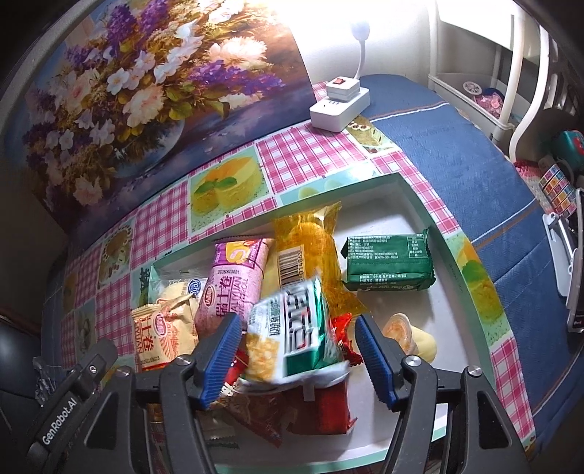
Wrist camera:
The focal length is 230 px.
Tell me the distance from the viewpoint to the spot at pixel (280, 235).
It's about 18.7 centimetres away.

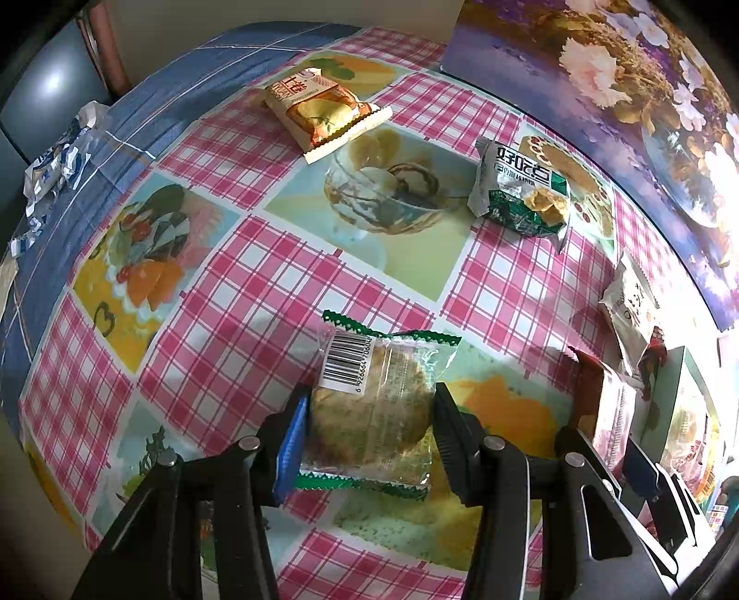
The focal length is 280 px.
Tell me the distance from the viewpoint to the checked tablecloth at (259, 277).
It's about 14.1 centimetres away.

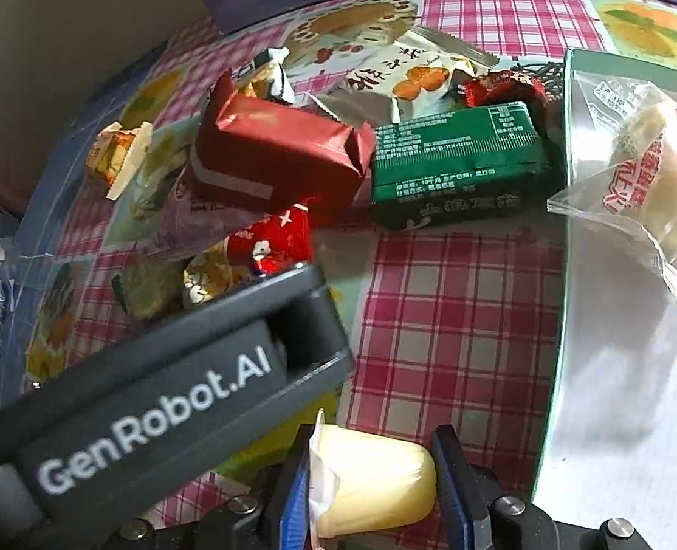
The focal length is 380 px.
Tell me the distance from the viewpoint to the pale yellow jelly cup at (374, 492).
It's about 9.2 centimetres away.

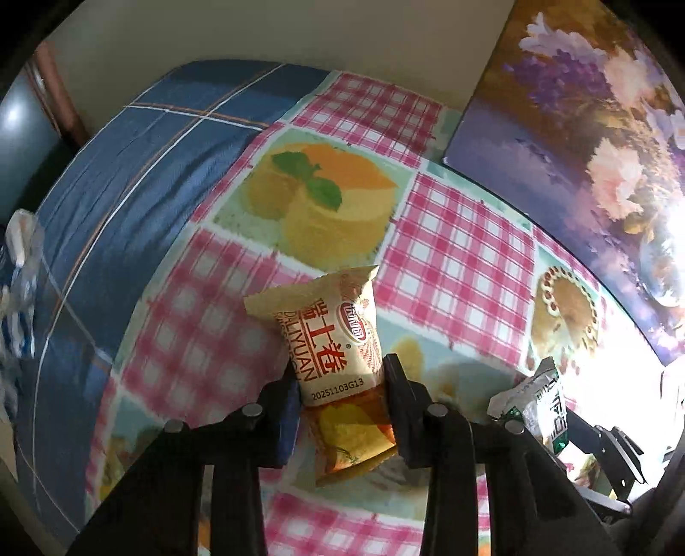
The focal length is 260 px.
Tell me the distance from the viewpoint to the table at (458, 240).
It's about 17.8 centimetres away.

